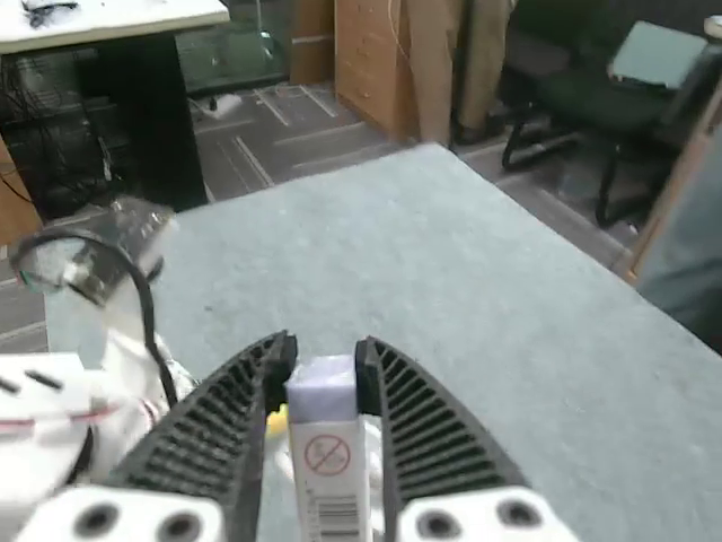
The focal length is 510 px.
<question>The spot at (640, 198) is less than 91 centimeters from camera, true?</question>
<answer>nope</answer>
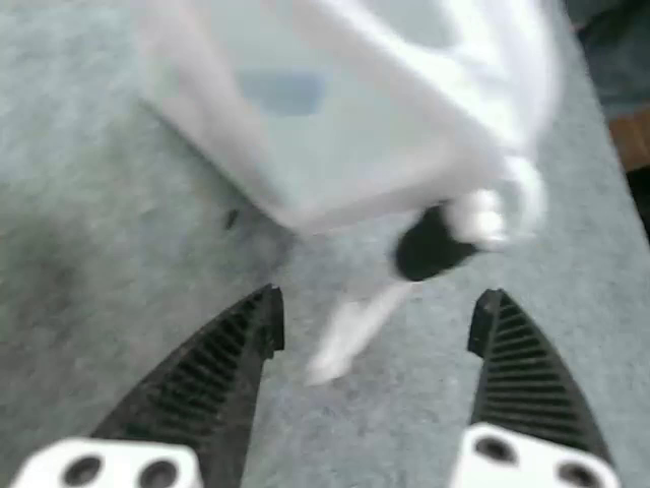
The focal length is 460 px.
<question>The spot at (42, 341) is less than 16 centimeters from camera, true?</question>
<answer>nope</answer>
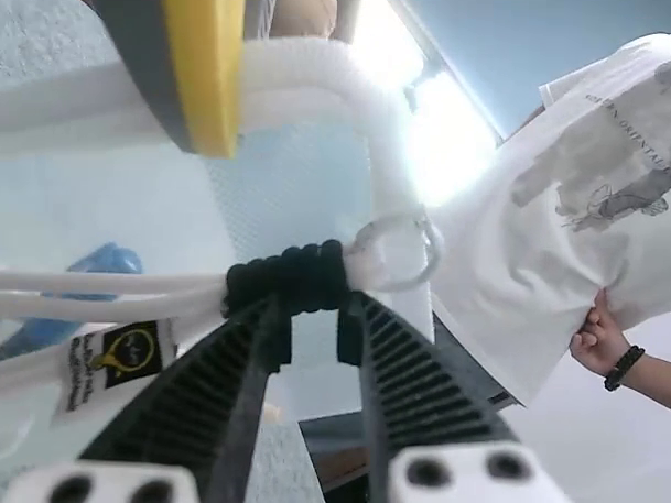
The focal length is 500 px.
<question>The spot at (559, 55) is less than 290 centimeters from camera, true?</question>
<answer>yep</answer>
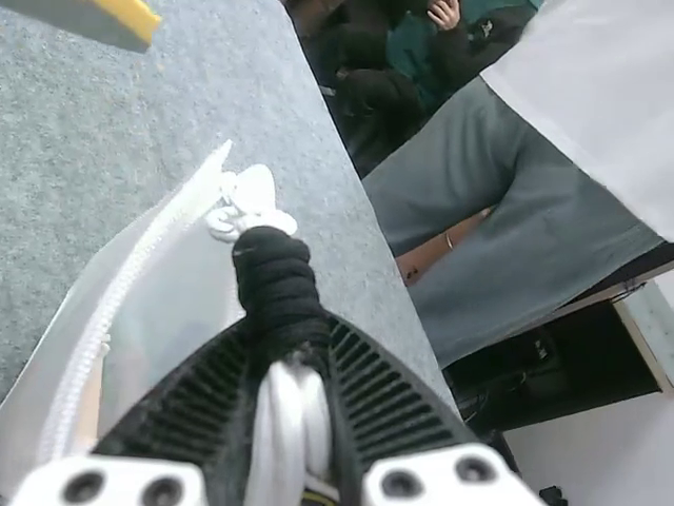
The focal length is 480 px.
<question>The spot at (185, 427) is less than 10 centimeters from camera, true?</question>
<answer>yep</answer>
